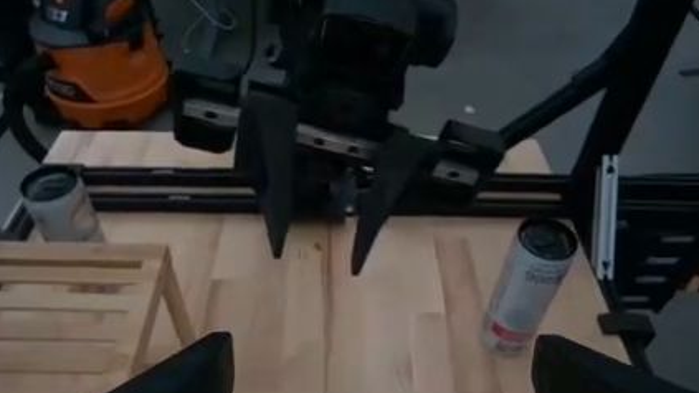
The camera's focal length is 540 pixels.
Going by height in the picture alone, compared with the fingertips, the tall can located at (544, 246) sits higher.
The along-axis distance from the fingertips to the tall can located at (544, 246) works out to 0.366 m.
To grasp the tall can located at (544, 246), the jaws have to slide right.
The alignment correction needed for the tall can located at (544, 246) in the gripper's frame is 0.170 m to the right and 0.088 m down.
